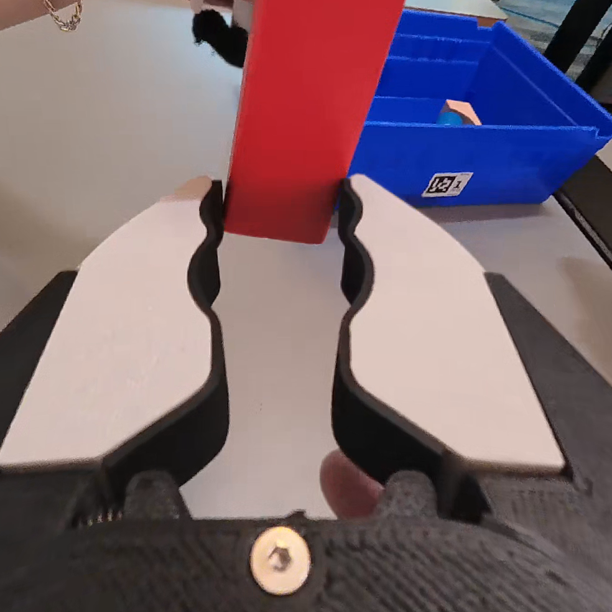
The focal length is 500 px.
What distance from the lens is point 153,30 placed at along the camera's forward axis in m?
0.55

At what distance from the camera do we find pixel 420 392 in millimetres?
76

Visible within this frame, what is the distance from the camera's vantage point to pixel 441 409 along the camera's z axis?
0.244 feet

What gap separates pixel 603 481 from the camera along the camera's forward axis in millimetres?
68

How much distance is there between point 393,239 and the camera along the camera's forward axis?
102mm

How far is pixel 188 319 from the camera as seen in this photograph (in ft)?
0.28

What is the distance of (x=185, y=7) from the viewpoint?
599mm

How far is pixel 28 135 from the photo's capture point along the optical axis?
0.40 m

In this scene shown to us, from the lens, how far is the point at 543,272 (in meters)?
0.46
